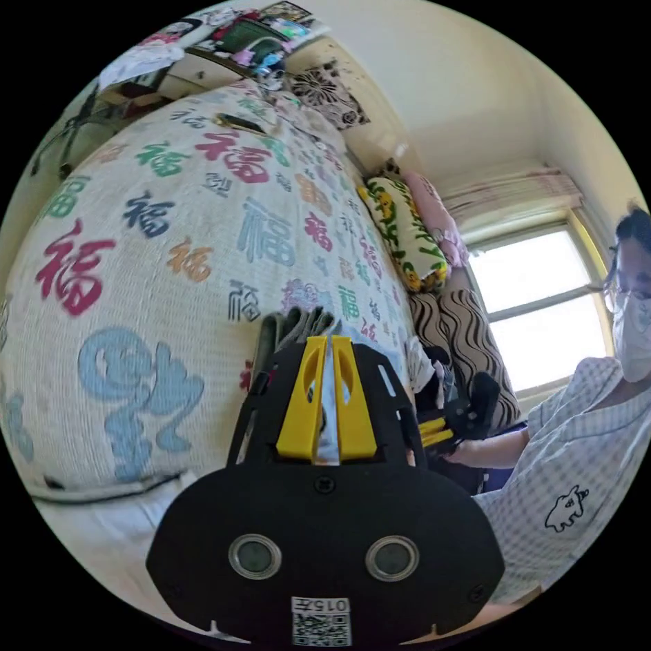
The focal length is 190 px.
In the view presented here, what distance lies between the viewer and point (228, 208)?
319 millimetres

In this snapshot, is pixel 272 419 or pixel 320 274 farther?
pixel 320 274

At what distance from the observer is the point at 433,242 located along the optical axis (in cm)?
121.3

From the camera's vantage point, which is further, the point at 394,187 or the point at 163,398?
the point at 394,187

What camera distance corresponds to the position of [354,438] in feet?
0.21

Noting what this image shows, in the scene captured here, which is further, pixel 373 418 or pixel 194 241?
pixel 194 241

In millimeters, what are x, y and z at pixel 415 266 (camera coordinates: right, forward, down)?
(630, 1245, -422)

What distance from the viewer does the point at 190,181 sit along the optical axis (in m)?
0.26

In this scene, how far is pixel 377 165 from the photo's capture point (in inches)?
60.35

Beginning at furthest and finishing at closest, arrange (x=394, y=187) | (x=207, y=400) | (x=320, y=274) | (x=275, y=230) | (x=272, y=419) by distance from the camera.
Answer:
(x=394, y=187) > (x=320, y=274) > (x=275, y=230) > (x=207, y=400) > (x=272, y=419)

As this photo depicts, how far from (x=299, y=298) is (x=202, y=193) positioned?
0.30 m

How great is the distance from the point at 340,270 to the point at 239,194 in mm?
378

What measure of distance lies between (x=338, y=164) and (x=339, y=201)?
0.57 metres

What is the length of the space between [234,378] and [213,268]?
0.17m

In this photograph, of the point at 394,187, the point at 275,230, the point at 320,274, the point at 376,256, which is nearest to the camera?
the point at 275,230

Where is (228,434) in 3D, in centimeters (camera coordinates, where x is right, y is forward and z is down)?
(-14.0, 22.9, 15.3)

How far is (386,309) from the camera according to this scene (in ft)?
2.84

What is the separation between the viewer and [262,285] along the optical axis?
13.78 inches

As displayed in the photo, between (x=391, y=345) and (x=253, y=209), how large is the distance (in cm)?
71.7

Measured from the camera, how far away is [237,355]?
0.907 feet

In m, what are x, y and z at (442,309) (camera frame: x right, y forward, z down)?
(0.919, 1.362, -0.131)

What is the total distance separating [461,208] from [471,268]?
2.227 feet

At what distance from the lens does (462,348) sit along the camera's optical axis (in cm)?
119.6
